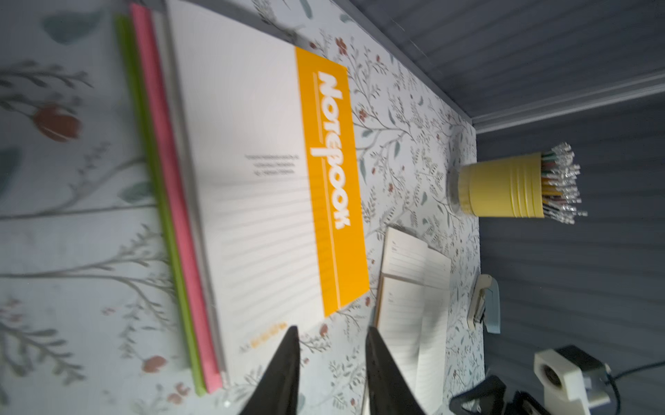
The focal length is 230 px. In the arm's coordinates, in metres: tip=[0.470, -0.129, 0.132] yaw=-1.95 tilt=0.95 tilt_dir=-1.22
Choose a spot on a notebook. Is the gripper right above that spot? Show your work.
Notebook: pixel (266, 102)
Spot straight below the gripper: (245, 302)
Offset right in the picture ≈ 0.006 m
Offset up in the picture ≈ 0.123 m
Picture right, in the arm's axes = (cos(yaw), sin(yaw)) = (cos(-1.95), sin(-1.95)) = (-0.370, -0.929)
Picture up, in the arm's axes = (-sin(yaw), cos(yaw)) = (0.929, -0.370)
Move = offset right × picture right + offset up × picture up = 0.006 × (-0.370, -0.929) + 0.123 × (0.929, -0.370) = (0.112, -0.051) m
Target = tip + move = (0.470, -0.129) + (0.112, -0.051) = (0.582, -0.180) m
Distance to move = √(0.112² + (-0.051)²) = 0.123 m
Lined up (within 0.02 m)? 0.123 ≥ 0.02, so no
